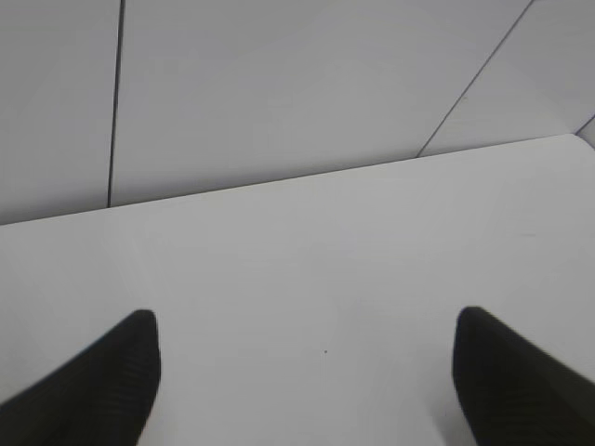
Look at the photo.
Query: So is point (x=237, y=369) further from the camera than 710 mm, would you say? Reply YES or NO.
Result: NO
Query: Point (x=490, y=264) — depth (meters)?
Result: 0.521 m
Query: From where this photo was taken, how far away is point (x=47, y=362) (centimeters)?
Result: 30.2 cm
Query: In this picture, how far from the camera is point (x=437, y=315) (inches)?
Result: 17.6 in
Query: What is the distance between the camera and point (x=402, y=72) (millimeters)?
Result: 458 mm
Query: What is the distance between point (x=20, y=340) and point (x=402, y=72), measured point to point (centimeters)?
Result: 39.4 cm
